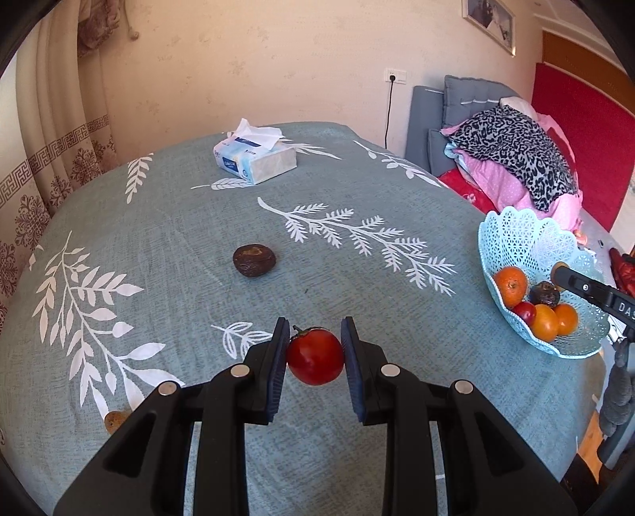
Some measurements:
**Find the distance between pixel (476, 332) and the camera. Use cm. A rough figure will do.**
Depth: 19 cm.

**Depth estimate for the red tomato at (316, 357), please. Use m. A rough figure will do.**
Roughly 0.10 m.

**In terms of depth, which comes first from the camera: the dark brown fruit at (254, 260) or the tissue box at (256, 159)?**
The dark brown fruit sits closer.

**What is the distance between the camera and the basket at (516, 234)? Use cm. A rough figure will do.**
25 cm.

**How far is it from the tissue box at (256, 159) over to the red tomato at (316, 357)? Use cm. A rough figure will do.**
31 cm or so.

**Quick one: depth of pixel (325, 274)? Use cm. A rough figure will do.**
24 cm from the camera.

